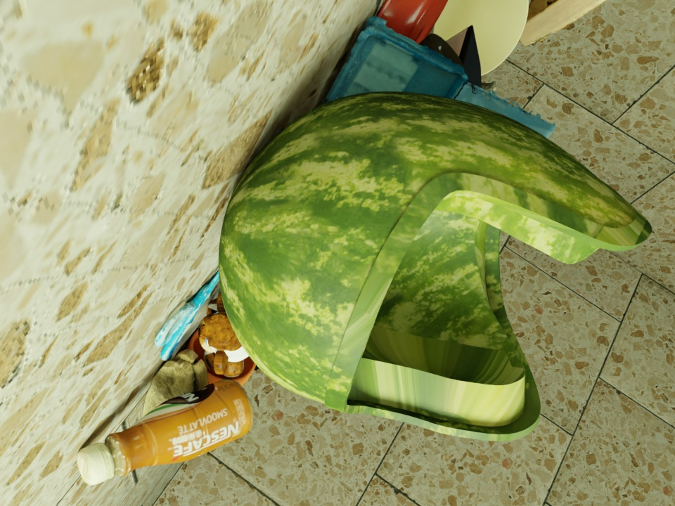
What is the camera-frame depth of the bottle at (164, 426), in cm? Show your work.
Edges: (78, 471), (250, 403)
True span across the view ≈ 17.1 cm
Span in pixels = √((250 − 78)² + (471 − 403)²) = 185 px
Focal length ≈ 650 px
Depth = focal length × true span / span in pixels = 650 × 17.1 / 185 = 60.1 cm
